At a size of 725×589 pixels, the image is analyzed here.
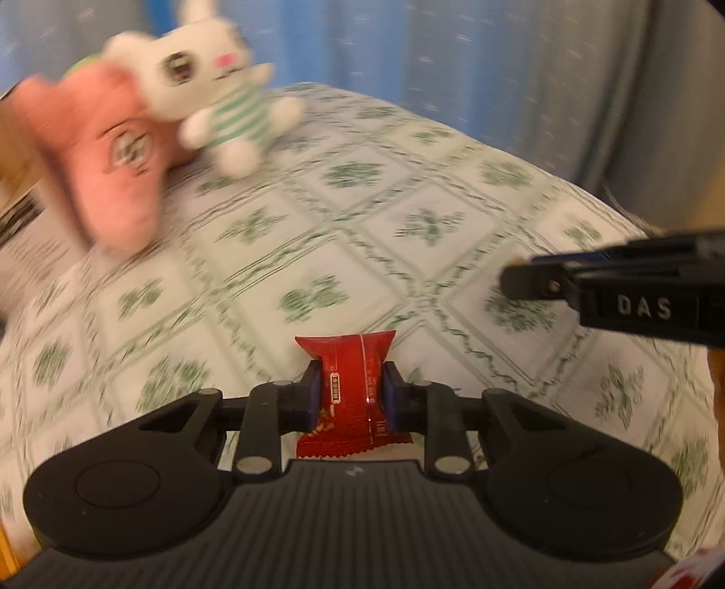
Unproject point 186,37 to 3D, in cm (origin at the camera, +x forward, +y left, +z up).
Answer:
(20.0, 14.1, 20.9)

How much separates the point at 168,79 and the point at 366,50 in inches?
17.54

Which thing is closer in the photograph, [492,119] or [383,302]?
[383,302]

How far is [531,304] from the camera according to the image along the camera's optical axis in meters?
0.191

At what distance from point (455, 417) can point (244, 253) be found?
18.8 centimetres

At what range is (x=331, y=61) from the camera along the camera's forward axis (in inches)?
19.97

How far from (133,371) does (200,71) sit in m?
0.230

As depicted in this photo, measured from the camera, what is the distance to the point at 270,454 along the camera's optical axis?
6.4 centimetres

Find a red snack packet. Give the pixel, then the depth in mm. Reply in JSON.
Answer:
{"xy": [351, 363], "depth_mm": 142}

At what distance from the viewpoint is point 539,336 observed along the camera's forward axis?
177mm

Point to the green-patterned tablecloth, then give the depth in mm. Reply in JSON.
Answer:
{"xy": [317, 236], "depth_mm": 234}

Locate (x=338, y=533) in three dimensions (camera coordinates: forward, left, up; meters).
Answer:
(0.044, 0.002, -0.039)

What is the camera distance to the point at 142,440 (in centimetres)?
6.1

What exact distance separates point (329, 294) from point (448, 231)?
96 mm

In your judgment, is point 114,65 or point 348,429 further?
point 114,65

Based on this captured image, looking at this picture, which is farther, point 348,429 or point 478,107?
point 478,107

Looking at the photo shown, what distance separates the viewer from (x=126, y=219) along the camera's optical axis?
0.213 meters

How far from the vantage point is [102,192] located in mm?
214

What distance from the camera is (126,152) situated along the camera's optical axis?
0.228 metres
